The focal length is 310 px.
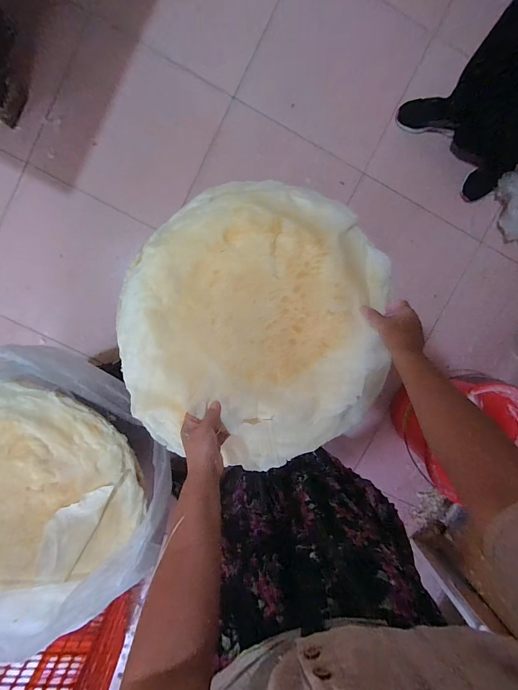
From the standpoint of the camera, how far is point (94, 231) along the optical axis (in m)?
1.030

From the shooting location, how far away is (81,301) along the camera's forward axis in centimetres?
108.0

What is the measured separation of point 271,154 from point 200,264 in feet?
2.331

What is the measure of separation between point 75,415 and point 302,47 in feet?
4.028

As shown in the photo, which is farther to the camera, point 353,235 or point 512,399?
point 512,399

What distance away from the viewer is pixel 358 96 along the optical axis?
1.012 meters

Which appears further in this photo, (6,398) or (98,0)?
(98,0)

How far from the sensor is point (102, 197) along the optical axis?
1.073 metres

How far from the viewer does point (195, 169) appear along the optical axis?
3.434 feet

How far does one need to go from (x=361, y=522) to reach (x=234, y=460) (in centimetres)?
27.3

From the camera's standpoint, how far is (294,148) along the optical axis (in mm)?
1032

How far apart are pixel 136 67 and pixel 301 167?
0.616 metres

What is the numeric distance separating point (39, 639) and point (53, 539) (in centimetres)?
14.7

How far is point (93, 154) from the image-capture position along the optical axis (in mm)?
1060

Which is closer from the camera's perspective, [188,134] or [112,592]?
[112,592]

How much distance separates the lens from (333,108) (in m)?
1.043

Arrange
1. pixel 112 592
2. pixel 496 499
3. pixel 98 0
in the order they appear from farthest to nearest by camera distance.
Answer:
pixel 98 0 > pixel 112 592 > pixel 496 499

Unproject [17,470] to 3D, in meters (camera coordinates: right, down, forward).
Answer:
(-0.466, 0.241, 0.602)

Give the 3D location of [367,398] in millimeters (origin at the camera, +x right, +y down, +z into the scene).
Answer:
(220, 108, 640)

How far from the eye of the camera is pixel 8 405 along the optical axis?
58.6 cm

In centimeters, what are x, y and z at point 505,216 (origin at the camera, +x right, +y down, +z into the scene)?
(84.9, -44.3, 106.8)

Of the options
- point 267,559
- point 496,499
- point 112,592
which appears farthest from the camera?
point 267,559

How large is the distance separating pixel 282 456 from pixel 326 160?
3.135 ft
